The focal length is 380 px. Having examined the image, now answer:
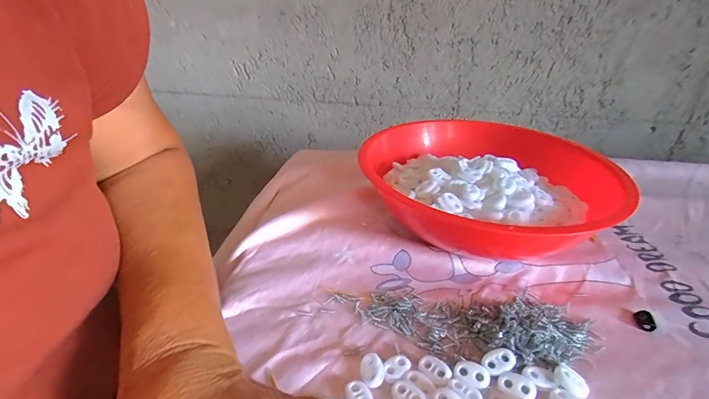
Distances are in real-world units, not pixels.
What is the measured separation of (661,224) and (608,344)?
0.219m

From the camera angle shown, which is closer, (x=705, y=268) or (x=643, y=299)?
(x=643, y=299)

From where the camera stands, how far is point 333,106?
736 millimetres

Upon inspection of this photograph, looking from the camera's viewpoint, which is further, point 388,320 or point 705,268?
point 705,268

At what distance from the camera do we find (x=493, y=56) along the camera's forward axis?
2.203 ft

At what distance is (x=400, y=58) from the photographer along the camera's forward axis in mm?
685

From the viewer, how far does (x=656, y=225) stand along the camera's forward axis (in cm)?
42.2

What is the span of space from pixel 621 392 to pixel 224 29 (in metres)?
0.721

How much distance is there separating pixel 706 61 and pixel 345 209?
0.715 m

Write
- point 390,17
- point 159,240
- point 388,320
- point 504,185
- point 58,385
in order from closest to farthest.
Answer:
point 58,385 < point 159,240 < point 388,320 < point 504,185 < point 390,17

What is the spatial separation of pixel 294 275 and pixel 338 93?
471 millimetres

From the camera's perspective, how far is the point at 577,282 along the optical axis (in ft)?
1.119

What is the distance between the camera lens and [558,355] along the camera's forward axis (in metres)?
0.267

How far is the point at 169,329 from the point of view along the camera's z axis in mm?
191

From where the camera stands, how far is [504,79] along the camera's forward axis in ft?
2.269

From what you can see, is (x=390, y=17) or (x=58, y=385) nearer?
(x=58, y=385)

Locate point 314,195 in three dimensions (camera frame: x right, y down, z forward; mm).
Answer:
(-47, -5, 456)

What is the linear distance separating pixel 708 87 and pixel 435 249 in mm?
696

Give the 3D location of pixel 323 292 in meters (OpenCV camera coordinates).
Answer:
(-0.026, 0.078, 0.322)

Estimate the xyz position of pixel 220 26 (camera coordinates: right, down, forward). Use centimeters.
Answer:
(-23.4, -30.1, 67.0)

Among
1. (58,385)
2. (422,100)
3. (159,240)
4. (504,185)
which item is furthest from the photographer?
(422,100)

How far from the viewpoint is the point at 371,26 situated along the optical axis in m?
0.667

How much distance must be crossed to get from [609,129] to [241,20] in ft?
2.339
